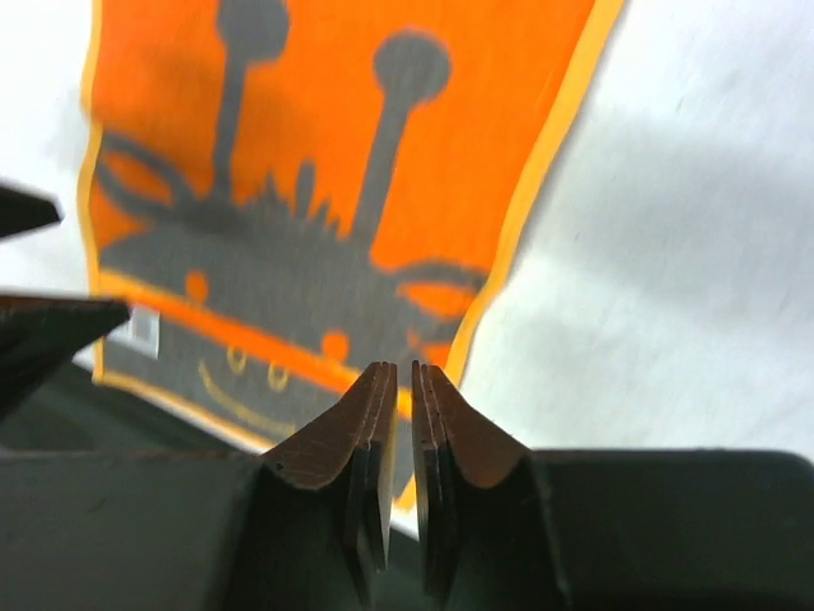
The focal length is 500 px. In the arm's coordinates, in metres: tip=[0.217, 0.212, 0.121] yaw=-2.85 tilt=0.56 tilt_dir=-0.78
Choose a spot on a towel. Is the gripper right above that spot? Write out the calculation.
Towel: at (312, 172)
Where the gripper would land: (465, 257)
Error right in the image ≈ -0.082 m
Error up in the image ≈ 0.038 m
Image right, in the arm's axes = (cos(yaw), sin(yaw)) = (cos(-2.85), sin(-2.85)) = (-0.958, -0.287)
Image up, in the arm's axes = (-sin(yaw), cos(yaw)) = (0.287, -0.958)
Move = error right × image right + error up × image up = -0.082 × (-0.958, -0.287) + 0.038 × (0.287, -0.958) = (0.089, -0.013) m
Goal = tip + move = (0.217, 0.212) + (0.089, -0.013) = (0.306, 0.199) m
Length of the move = √(0.089² + (-0.013)²) = 0.090 m
Lined up (within 0.02 m)? 0.090 ≥ 0.02, so no
